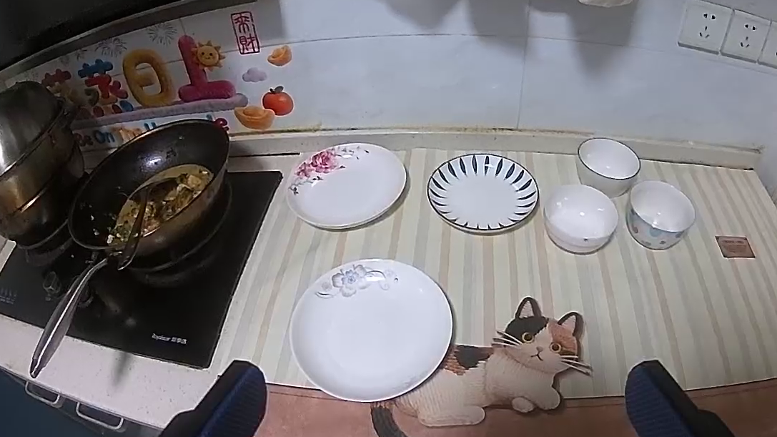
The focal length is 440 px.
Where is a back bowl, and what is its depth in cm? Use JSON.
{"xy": [607, 167], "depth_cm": 76.0}
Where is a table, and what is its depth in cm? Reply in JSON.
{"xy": [692, 308], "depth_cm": 58.8}
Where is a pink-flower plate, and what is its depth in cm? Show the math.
Position in the image: (347, 184)
Edges: (289, 203), (405, 170)
Size in the image = √((405 − 289)² + (203 − 170)²) = 121 px
Actual size ≈ 21.6 cm
Distance = focal length × actual size ÷ size in the image = 440 × 21.6 ÷ 121 = 78.5 cm
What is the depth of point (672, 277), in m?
0.625
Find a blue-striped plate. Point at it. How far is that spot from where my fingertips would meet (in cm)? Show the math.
Where the fingertips would meet: pixel (441, 348), depth ≈ 13.1 cm
Blue-striped plate: pixel (482, 192), depth ≈ 75.3 cm
Ahead = object depth − fingertip depth = 75.3 − 13.1 = 62.2 cm
Right of the fingertips ≈ 7.0 cm
Down from the fingertips ≈ -10.7 cm
Total distance = √(ahead² + right² + down²) = √(62.2² + 7.0² + (-10.7)²) = 63.5 cm
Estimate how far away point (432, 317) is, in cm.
58.5
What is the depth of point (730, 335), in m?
0.552
